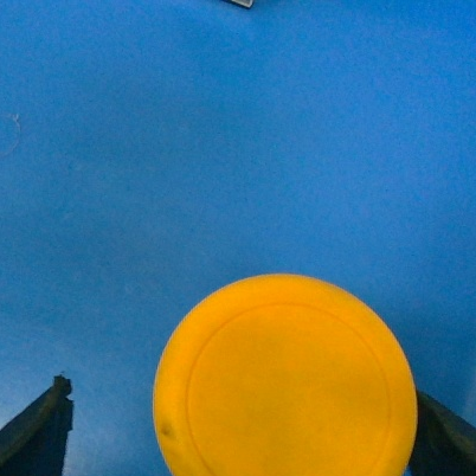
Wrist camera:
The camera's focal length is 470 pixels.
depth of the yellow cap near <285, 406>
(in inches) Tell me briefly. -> From the lens, the yellow cap near <285, 406> is about 2.7 inches away.
